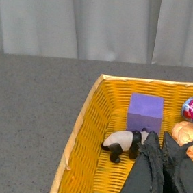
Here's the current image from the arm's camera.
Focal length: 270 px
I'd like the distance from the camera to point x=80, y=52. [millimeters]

751 mm.

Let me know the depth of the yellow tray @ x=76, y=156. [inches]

15.4 in.

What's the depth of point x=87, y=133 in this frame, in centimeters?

44.5 cm.

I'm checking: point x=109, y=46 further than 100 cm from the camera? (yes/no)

No.

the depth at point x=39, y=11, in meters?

0.694 m.

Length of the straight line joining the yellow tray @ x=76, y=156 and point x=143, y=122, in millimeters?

126 mm.

